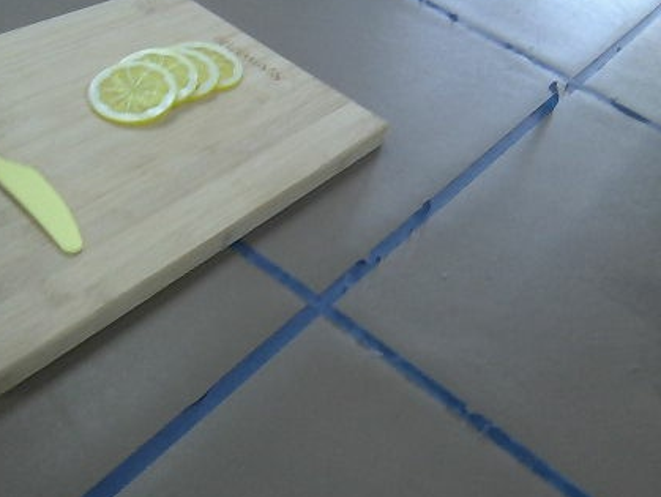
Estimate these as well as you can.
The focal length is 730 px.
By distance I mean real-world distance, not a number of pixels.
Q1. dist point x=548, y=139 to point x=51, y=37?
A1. 39.7 cm

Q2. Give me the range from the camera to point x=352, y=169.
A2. 53.0 cm

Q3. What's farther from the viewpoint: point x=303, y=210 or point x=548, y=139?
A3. Point x=548, y=139

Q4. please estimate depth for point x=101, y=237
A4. 40.4 cm

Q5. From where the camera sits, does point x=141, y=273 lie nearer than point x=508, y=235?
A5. Yes

